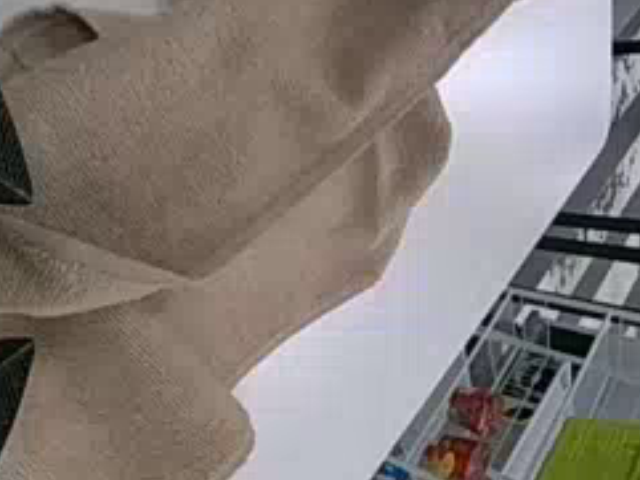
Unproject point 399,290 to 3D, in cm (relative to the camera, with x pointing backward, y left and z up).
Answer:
(-47.4, -6.1, -4.1)

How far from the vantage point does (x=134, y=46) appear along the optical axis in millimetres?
220

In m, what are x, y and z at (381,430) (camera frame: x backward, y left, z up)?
(-0.488, -0.050, -0.161)

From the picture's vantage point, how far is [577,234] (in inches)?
140.34

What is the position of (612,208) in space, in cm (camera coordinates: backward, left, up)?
(-405.3, -186.4, 19.8)

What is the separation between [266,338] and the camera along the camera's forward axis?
1.104 ft

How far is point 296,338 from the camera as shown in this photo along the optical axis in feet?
1.251

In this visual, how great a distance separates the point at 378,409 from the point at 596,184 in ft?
11.865

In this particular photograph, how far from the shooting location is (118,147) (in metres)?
0.217

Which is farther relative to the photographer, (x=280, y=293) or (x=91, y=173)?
(x=280, y=293)

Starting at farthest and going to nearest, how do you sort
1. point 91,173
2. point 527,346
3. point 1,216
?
point 527,346 → point 91,173 → point 1,216

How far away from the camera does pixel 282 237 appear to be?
33.1 centimetres

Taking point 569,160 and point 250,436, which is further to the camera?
point 569,160

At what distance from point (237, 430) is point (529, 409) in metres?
2.328

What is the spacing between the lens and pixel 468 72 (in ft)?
1.651

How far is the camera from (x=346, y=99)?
11.13 inches

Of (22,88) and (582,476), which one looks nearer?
(22,88)

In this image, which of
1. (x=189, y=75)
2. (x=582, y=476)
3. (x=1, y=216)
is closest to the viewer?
(x=1, y=216)

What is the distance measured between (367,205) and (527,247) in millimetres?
368

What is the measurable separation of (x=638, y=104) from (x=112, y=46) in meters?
4.543

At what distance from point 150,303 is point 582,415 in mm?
1812

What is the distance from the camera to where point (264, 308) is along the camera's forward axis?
13.06 inches

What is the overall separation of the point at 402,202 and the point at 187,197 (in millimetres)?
173
